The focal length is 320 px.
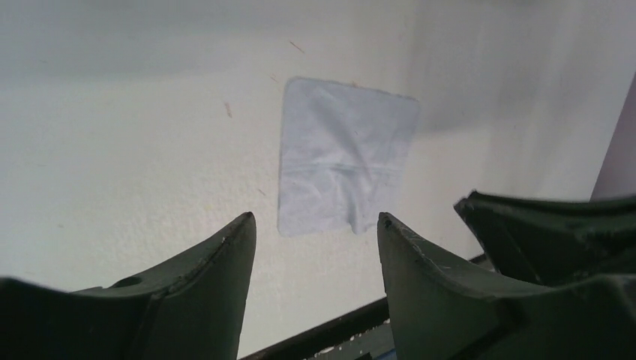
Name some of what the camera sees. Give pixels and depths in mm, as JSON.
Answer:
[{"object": "light blue cloth", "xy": [341, 154], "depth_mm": 283}]

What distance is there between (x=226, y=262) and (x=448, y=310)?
6.4 centimetres

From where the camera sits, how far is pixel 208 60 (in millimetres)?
207

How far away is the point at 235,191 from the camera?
0.248 meters

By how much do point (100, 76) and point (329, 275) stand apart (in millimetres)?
253

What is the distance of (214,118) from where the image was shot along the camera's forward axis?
0.725 feet

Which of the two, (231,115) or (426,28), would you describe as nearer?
(231,115)

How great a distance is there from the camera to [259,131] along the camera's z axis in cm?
24.0

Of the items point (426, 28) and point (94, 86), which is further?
point (426, 28)

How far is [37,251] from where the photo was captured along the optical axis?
0.198 meters

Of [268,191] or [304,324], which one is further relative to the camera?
[304,324]

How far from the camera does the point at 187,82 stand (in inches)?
8.10

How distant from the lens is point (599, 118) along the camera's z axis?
49.2 centimetres

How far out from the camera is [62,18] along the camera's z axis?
167 mm

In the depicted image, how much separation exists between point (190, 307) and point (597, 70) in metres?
0.581

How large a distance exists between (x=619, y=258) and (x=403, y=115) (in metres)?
0.184

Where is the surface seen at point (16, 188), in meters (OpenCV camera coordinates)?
(-0.173, 0.004, 0.183)

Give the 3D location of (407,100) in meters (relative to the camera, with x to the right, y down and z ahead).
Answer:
(0.081, -0.074, 0.297)
